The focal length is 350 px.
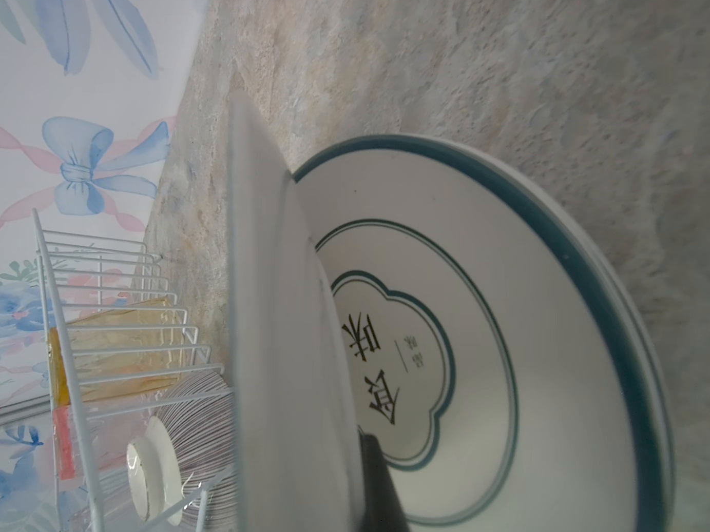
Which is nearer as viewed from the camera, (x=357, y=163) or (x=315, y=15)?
(x=357, y=163)

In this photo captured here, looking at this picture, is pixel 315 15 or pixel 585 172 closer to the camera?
pixel 585 172

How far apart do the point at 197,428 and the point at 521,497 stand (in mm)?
189

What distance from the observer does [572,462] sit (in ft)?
0.291

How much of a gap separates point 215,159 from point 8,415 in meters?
0.877

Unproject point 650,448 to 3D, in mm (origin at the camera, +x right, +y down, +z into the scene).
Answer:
(59, 34, 74)

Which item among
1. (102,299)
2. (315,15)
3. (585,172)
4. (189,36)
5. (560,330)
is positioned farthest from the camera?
(102,299)

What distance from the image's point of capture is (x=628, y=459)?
0.077m

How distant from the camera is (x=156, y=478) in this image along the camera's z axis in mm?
218

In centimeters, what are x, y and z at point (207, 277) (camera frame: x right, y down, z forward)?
(-14.3, 1.0, 32.3)

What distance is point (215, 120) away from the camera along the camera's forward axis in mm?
284

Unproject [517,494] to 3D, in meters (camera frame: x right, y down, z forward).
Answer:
(0.047, 0.063, 0.105)

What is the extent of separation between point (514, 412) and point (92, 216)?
1.741 ft

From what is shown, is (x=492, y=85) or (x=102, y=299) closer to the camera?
(x=492, y=85)

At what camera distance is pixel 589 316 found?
3.07 inches

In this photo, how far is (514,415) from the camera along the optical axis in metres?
0.102

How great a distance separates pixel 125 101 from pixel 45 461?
83.0 cm

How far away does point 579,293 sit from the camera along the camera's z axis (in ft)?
0.258

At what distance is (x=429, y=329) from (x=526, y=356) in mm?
33

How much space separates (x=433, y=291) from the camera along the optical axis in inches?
4.61

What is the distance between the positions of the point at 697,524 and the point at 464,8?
17.0 cm

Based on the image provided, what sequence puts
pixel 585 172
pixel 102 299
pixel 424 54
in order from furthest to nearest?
1. pixel 102 299
2. pixel 424 54
3. pixel 585 172

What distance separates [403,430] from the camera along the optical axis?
136 millimetres
